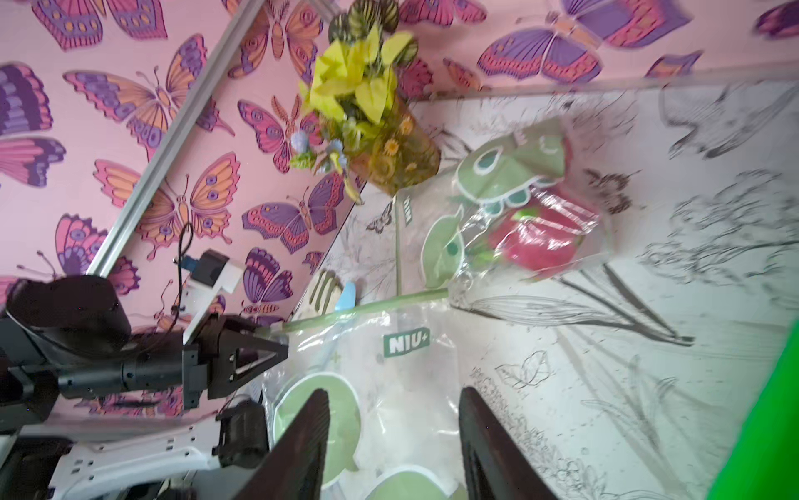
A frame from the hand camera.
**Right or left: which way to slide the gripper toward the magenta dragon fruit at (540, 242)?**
right

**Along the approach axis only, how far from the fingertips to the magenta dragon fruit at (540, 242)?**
8.8 inches

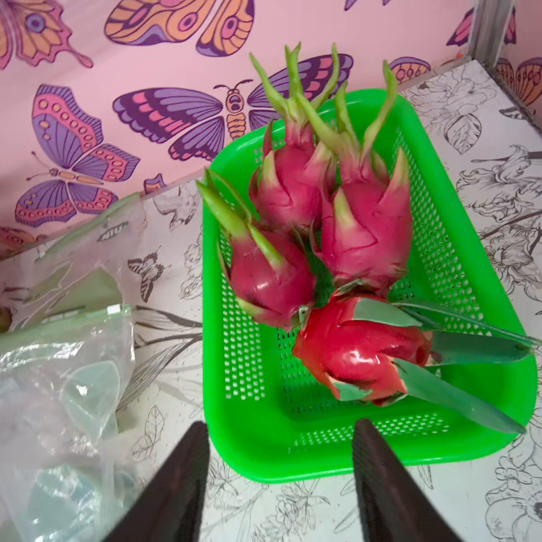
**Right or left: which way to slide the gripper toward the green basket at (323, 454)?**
right

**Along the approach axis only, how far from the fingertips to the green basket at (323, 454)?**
3.6 inches

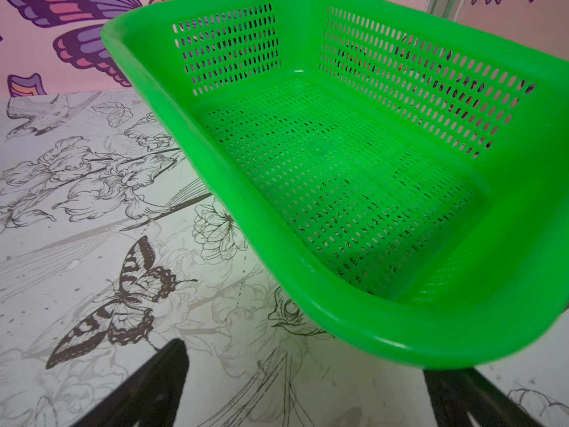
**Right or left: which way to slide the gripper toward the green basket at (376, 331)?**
right

